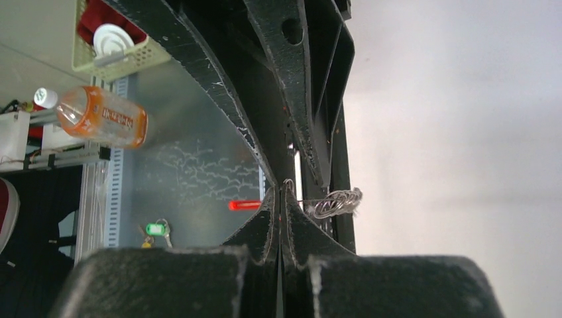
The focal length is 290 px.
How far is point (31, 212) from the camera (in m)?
0.74
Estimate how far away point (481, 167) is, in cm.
43.3
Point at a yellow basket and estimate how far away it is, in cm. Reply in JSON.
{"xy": [147, 54], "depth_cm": 61.4}
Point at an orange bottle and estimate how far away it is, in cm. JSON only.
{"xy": [102, 118], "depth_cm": 52.2}
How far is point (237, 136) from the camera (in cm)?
56.5
